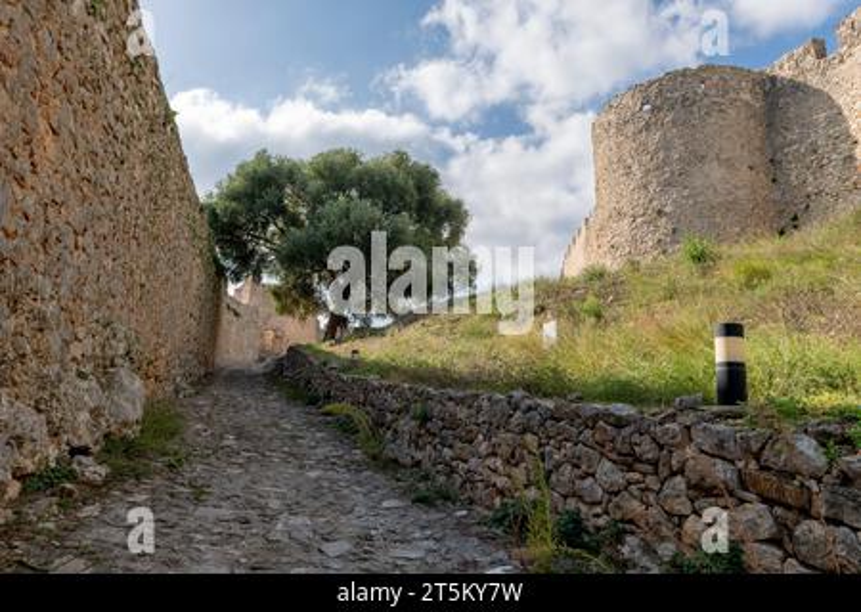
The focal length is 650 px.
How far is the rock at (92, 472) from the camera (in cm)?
492.2
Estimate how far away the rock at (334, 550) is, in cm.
436.7
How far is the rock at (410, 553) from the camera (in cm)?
437.1
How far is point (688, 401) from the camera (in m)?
3.823
